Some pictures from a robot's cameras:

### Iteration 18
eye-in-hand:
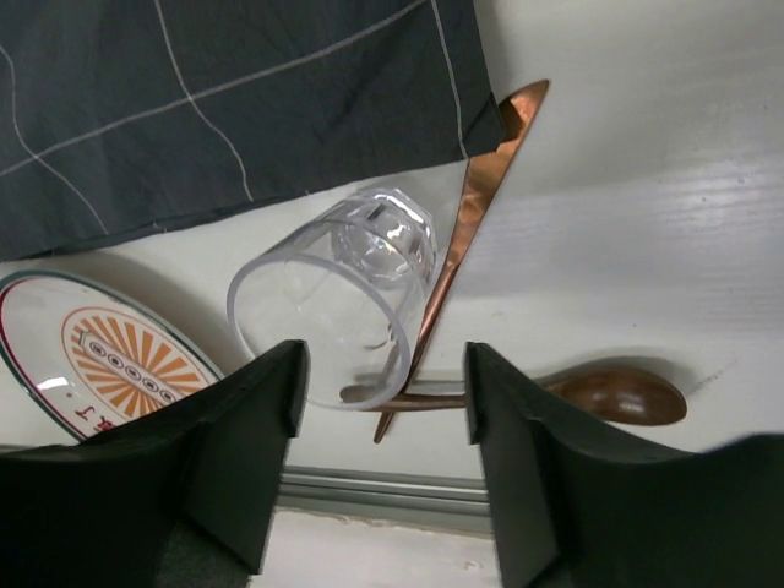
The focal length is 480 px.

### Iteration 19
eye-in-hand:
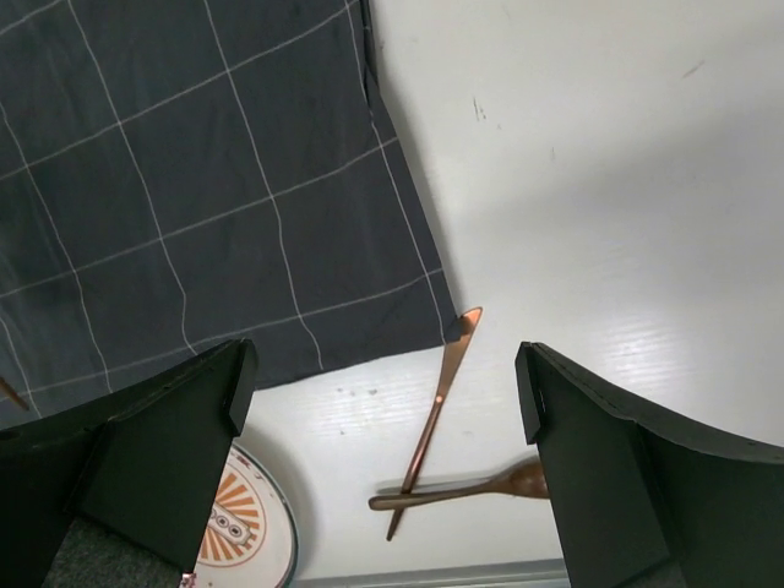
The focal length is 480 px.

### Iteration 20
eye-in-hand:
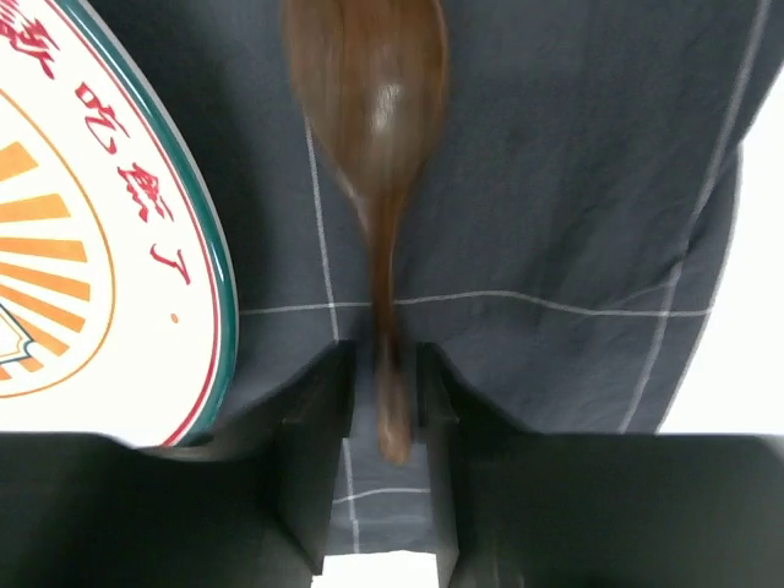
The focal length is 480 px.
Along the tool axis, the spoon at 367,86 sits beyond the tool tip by 21 millimetres.
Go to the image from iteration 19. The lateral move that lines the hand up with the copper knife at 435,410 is 29 millimetres to the right.
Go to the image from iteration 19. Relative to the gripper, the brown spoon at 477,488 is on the right.
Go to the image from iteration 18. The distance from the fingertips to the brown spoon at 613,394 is 113 millimetres.
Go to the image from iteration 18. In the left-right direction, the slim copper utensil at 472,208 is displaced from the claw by 32 millimetres to the right.
